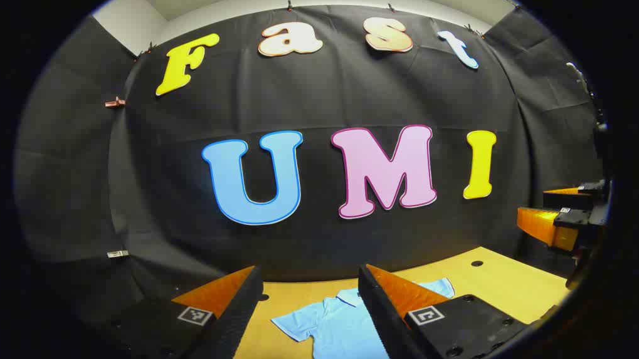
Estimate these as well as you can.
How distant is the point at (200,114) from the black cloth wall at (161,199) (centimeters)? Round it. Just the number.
37
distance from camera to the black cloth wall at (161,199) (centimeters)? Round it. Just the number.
54
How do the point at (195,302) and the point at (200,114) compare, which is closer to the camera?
point at (195,302)
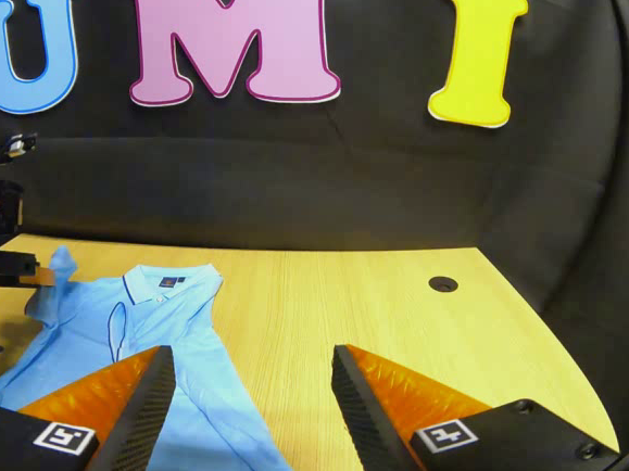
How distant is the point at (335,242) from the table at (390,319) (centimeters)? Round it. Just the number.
24
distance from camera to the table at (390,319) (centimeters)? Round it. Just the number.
49
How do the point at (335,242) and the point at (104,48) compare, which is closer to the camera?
point at (104,48)
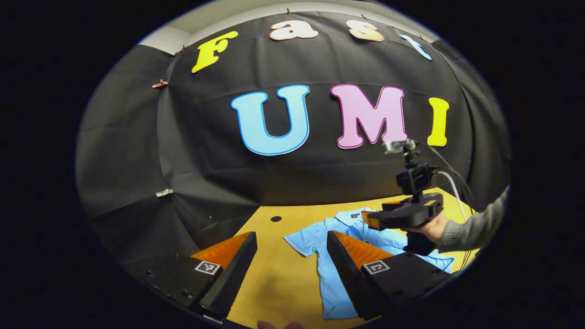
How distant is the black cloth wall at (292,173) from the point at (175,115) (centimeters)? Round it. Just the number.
68
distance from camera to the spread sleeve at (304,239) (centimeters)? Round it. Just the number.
47
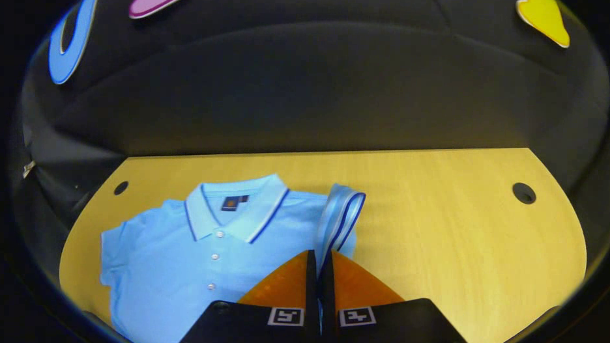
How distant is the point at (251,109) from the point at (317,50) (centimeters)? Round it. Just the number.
14
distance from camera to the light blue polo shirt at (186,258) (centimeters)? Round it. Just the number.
22
